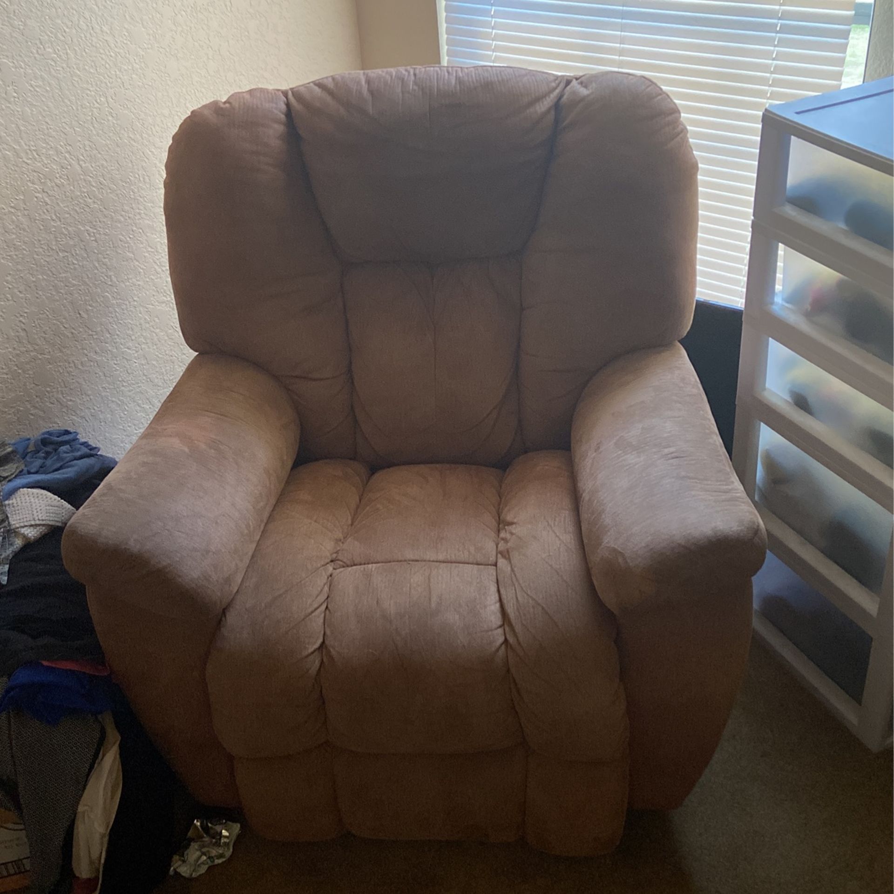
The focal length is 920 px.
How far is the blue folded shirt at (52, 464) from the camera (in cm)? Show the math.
Edges: (3, 498), (116, 461)
Physical size ≈ 21.5 cm
Size in the image = √((116 - 3)² + (498 - 461)²) = 119 px
Depth = focal length × physical size / size in the image = 920 × 21.5 / 119 = 166.2 cm
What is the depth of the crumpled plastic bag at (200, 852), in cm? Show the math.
Edges: (223, 819), (189, 878)
Physical size ≈ 11.5 cm
Size in the image = √((223 - 189)² + (878 - 819)²) = 68 px
Depth = focal length × physical size / size in the image = 920 × 11.5 / 68 = 155.6 cm
